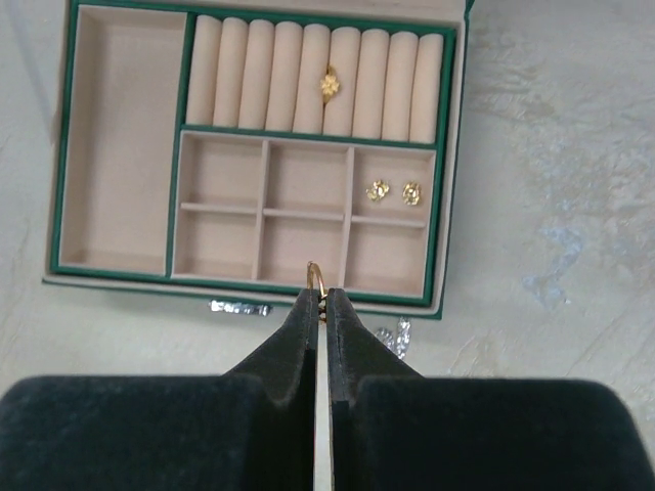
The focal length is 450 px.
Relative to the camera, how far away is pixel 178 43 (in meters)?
0.257

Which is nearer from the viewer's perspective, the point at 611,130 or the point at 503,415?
the point at 503,415

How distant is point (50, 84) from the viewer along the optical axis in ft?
1.007

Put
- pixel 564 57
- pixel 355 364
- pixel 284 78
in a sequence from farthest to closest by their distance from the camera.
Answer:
pixel 564 57 → pixel 284 78 → pixel 355 364

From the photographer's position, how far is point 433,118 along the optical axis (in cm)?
24.9

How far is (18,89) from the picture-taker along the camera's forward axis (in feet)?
1.008

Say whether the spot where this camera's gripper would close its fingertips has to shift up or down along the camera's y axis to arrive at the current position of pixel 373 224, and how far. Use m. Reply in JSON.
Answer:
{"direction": "up", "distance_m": 0.030}

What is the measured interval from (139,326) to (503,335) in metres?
0.253

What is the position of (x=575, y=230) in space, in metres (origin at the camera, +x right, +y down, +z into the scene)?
(0.171, -0.010, 0.305)

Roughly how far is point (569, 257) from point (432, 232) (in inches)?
4.88

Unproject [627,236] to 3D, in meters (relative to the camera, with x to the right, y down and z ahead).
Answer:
(0.208, -0.006, 0.305)

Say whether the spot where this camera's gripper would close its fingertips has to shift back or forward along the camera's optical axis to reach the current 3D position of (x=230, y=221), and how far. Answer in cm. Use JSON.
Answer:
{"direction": "forward", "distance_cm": 11.3}

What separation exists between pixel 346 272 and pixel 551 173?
16.4 centimetres

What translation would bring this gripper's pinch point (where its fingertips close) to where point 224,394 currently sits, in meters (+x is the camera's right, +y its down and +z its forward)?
(-0.006, -0.007, -0.116)

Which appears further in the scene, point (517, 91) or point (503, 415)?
point (517, 91)

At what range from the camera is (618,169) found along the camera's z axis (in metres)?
0.305

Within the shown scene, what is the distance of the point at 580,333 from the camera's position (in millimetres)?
306

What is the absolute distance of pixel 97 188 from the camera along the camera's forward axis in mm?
264

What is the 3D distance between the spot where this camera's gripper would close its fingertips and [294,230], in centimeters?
11.9

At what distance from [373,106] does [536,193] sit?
0.137 meters

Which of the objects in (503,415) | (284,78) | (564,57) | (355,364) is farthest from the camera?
(564,57)

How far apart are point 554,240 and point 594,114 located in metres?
0.091

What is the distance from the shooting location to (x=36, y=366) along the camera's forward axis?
30.9 centimetres

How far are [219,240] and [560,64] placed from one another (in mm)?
258

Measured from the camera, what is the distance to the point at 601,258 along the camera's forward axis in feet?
1.001

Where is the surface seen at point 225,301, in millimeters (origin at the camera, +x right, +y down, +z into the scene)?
(-59, 32, 256)
